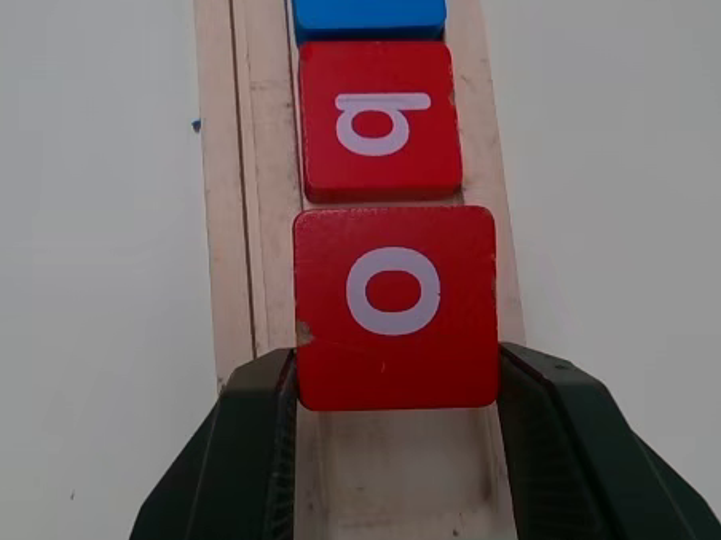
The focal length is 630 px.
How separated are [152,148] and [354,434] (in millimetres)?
77

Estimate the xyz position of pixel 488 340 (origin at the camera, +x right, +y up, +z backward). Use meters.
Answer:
(0.019, -0.011, -0.095)

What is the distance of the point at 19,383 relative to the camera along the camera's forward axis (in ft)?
0.43

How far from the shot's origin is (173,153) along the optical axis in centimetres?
14.0

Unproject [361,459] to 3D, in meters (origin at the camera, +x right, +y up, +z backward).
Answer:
(0.000, -0.036, -0.117)

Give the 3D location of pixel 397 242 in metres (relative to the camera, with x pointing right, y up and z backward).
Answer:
(0.006, 0.004, -0.095)

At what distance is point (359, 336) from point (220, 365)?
0.152 feet

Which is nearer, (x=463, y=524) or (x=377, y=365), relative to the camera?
(x=377, y=365)

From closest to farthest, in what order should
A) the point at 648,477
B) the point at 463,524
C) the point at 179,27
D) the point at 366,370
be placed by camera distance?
the point at 648,477 < the point at 366,370 < the point at 463,524 < the point at 179,27

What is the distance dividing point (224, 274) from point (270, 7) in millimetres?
57

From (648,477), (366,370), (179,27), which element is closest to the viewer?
(648,477)

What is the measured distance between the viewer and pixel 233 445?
69 mm

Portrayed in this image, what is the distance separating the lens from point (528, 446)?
8.1 centimetres

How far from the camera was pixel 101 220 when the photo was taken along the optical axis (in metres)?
0.14

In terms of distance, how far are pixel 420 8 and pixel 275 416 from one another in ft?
0.30

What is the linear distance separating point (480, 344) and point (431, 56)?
0.204 feet

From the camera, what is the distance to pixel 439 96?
0.12 m

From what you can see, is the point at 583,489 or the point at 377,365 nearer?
the point at 583,489

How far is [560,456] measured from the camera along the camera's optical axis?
7.0 centimetres

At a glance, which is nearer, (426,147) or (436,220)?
(436,220)

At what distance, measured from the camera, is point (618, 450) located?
0.07 meters

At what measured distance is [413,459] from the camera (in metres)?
0.12
